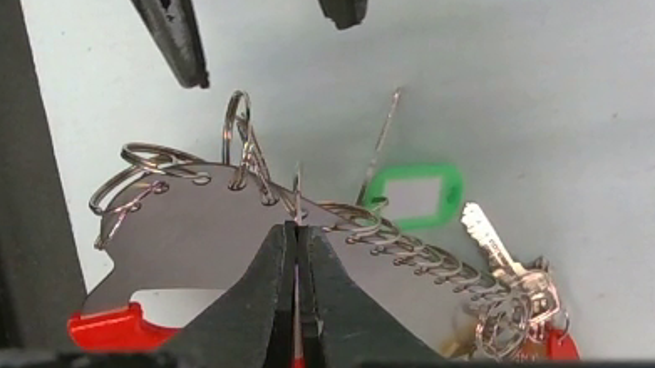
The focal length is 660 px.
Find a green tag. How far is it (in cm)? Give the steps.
Pixel: (422, 193)
Opposite edges: (364, 200), (462, 193)
Apparent size = sqrt((462 - 364)**2 + (200 - 193)**2) = 98 px
Real size ~ 3.6 cm
Distance = focal length * real size / apparent size = 660 * 3.6 / 98 = 24.2 cm
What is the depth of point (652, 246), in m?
0.25
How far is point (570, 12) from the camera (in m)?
0.23
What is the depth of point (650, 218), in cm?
24.5
